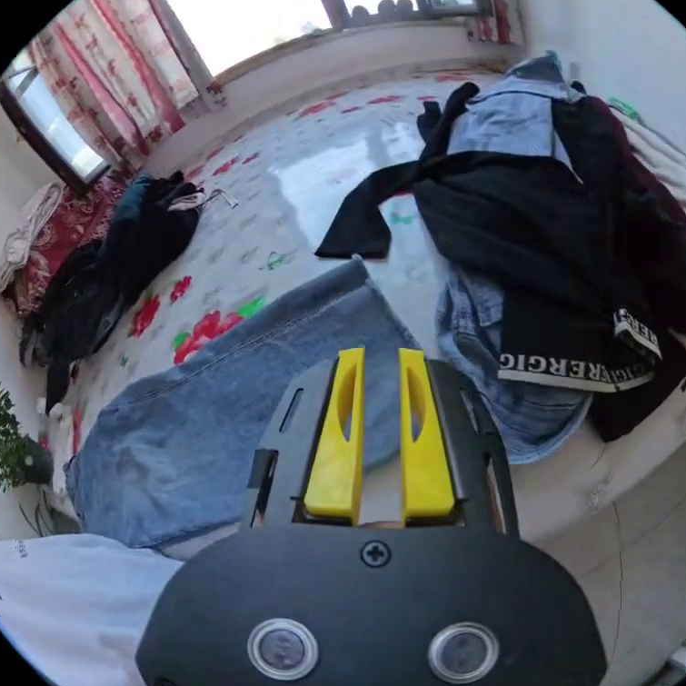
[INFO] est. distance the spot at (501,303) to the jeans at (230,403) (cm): 44.1
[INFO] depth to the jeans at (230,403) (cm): 41.4
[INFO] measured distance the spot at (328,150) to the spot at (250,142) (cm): 77.4
